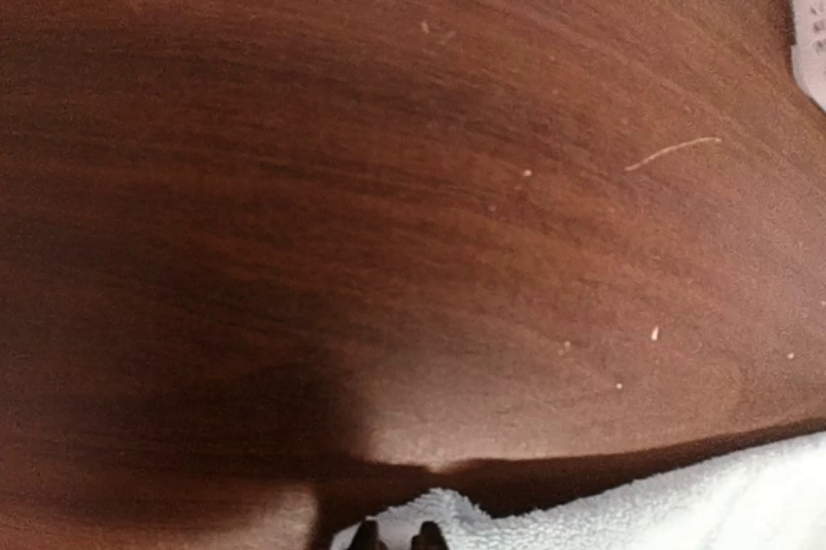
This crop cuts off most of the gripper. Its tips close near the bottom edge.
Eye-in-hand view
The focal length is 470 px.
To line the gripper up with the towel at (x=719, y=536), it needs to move 6.0 inches to the right.
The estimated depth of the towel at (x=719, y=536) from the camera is 6.5 inches.
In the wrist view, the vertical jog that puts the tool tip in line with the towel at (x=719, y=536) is 3.3 inches down.
